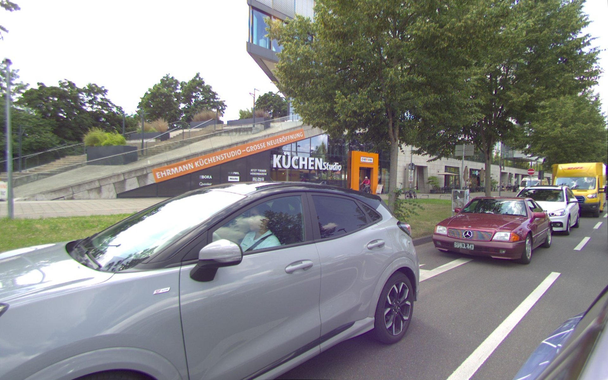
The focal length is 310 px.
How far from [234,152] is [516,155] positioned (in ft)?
235

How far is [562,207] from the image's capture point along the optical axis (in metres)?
10.1

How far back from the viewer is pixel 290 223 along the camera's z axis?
4.02 metres

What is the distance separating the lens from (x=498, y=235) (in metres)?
6.14

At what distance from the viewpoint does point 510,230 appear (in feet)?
20.0

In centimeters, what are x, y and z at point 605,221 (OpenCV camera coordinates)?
(1334, 147, 1373)

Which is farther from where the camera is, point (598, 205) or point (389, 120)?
point (598, 205)

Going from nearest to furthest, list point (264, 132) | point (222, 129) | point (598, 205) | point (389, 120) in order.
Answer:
point (389, 120) → point (598, 205) → point (264, 132) → point (222, 129)

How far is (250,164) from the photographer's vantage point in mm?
22481

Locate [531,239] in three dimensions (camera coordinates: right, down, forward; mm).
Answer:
(4743, 1042, 6432)

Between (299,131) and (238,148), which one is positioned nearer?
(238,148)

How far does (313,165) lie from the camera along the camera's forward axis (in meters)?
26.4

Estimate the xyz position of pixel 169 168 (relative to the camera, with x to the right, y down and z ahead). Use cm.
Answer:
(-786, -101, 1901)

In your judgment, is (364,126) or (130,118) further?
(130,118)

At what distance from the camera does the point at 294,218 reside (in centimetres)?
402

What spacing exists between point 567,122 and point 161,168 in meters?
36.1

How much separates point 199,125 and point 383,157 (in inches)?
1226

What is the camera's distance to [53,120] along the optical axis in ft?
117

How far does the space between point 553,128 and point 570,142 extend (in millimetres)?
2032

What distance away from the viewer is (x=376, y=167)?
31.7 meters

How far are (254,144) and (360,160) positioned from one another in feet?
38.1

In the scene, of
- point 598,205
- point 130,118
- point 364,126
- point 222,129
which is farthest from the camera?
point 130,118

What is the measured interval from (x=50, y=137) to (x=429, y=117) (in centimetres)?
3927
